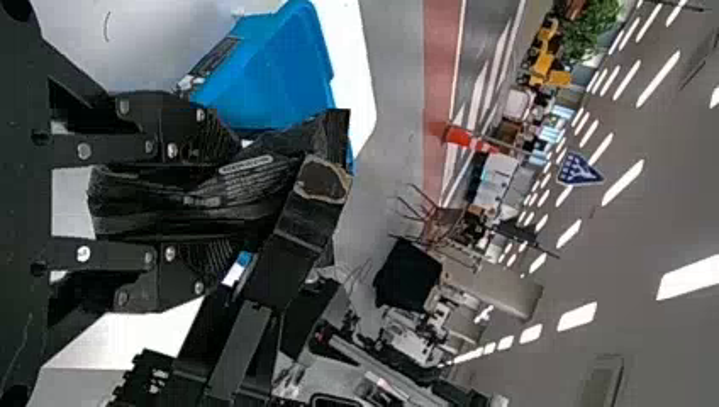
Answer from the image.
Quick check: how far is the spot at x=679, y=202 from the spot at x=65, y=36?
A. 32.1 feet
B. 65.7 feet
C. 15.7 feet
D. 7.7 feet
C

how much farther is the spot at x=594, y=267 compared to the spot at x=619, y=299
A. 4.8 feet
B. 3.1 feet
C. 2.1 feet
B

How far into the scene is the spot at x=680, y=138, counting from the camera?
A. 6.7 feet
B. 13.8 feet
B

Distance of the spot at x=367, y=289 relative to the spot at x=594, y=267?
A. 4.7 feet
B. 9.9 feet
B

